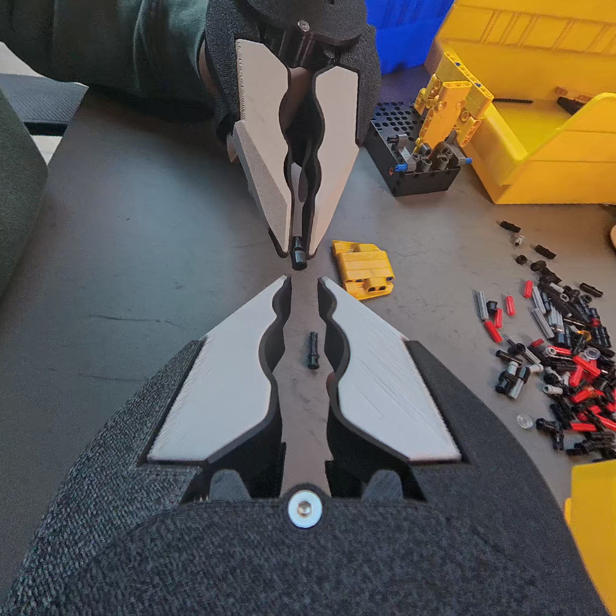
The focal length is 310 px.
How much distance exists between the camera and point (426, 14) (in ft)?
1.112

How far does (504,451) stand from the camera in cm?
6.4

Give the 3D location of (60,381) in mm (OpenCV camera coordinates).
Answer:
(-135, 40, 168)

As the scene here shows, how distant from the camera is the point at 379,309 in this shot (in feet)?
0.713

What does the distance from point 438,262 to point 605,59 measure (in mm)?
381

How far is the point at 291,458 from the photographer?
6.47 inches

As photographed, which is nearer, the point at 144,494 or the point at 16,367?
the point at 144,494

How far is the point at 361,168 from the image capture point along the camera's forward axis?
0.290m

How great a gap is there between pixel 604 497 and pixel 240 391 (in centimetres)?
16.7

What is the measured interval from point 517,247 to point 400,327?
143 mm

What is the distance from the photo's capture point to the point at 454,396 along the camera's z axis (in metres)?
0.077

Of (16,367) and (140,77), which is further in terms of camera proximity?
(140,77)

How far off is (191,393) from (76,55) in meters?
0.340

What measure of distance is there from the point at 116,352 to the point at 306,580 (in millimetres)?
177

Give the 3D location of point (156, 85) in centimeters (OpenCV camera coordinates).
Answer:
(-13.1, -19.2, 26.7)

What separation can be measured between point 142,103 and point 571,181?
15.45 inches

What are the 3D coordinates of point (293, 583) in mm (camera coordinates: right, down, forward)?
(-2, 39, 43)

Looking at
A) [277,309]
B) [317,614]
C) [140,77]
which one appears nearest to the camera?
[317,614]

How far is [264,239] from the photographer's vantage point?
23.4 cm

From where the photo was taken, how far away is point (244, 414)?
2.83 inches

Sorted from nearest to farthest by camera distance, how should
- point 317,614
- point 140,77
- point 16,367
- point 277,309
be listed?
point 317,614, point 277,309, point 16,367, point 140,77

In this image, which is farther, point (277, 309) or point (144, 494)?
point (277, 309)

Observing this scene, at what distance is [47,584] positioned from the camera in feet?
0.151
